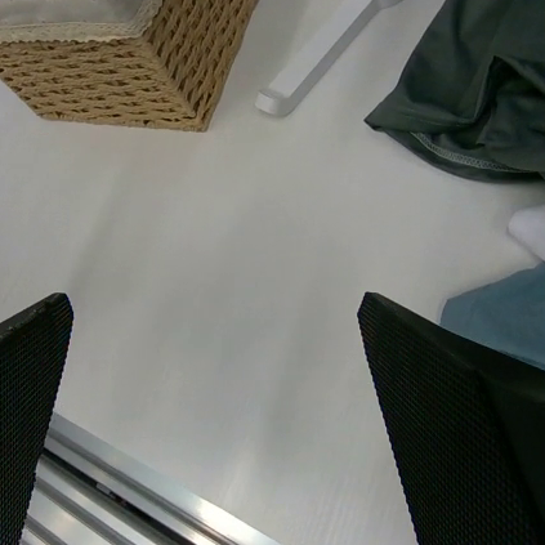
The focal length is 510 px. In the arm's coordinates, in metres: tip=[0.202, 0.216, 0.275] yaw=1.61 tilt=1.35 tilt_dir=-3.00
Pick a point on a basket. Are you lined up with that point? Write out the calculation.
Basket: at (126, 54)
Where the gripper would land, going straight down: (361, 415)
Gap right in the picture ≈ -0.146 m
Gap up in the picture ≈ 0.298 m
Picture right, in the arm's axes = (cos(yaw), sin(yaw)) = (cos(1.61), sin(1.61)) = (-0.039, 0.999)
Picture up, in the arm's axes = (-sin(yaw), cos(yaw)) = (-0.999, -0.039)
Move = gap right * picture right + gap up * picture up = -0.146 * (-0.039, 0.999) + 0.298 * (-0.999, -0.039) = (-0.292, -0.157) m
Goal = tip + move = (0.202, 0.216) + (-0.292, -0.157) = (-0.090, 0.059) m
Length of the move = sqrt((-0.292)^2 + (-0.157)^2) = 0.332 m
Lined up (within 0.02 m)? 0.332 >= 0.02, so no
